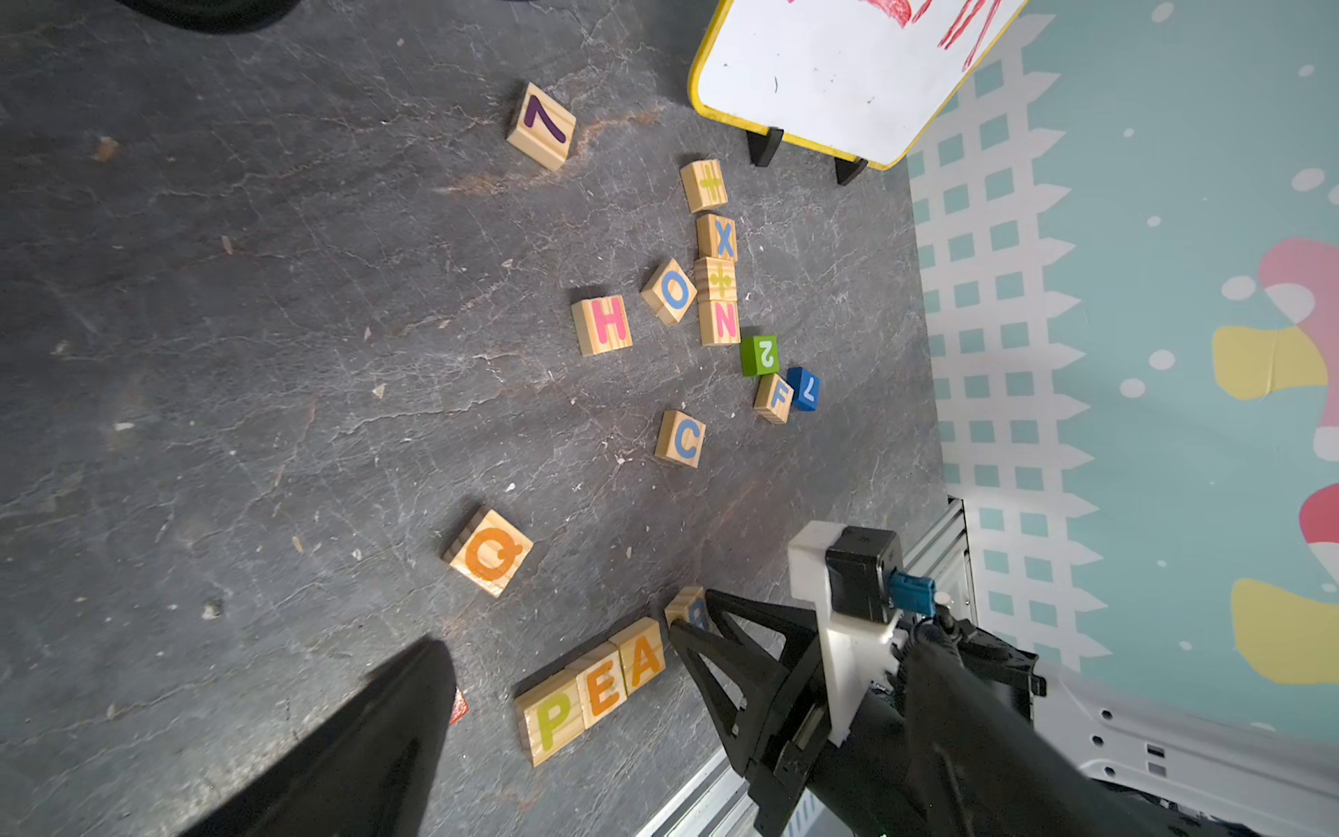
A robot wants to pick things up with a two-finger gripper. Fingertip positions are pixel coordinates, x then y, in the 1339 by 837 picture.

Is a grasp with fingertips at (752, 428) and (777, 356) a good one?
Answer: Yes

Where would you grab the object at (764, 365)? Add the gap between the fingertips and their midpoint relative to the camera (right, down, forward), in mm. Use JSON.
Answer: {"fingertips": [[729, 379], [780, 348]], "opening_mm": 74, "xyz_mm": [68, -34, 386]}

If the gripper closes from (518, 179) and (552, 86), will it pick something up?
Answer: Yes

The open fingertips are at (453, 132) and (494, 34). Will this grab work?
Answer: No

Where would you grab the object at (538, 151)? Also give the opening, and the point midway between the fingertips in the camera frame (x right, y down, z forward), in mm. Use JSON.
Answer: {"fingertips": [[494, 100], [577, 161]], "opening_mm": 52, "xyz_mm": [-78, -146, 266]}

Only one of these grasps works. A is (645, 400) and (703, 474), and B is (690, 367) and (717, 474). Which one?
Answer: A

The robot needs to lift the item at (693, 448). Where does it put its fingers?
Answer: [[657, 383], [691, 494]]

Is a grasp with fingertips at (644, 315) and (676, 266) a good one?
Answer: Yes

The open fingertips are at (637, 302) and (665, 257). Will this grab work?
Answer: Yes

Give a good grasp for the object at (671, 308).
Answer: [[640, 264], [686, 322]]

